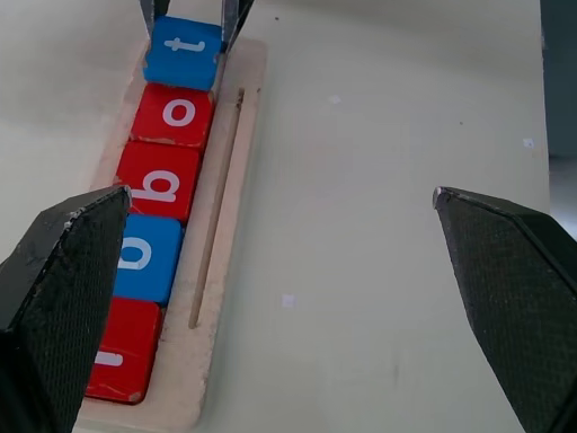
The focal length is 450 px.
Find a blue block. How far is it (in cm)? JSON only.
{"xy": [182, 59], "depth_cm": 18.8}
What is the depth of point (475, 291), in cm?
8.6
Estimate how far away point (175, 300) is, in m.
0.157
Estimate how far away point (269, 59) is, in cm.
21.7
